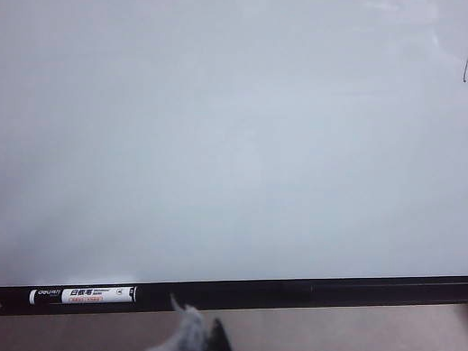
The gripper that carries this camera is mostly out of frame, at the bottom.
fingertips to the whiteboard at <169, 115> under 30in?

Yes.

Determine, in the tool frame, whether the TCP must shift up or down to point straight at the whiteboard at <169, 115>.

Down.

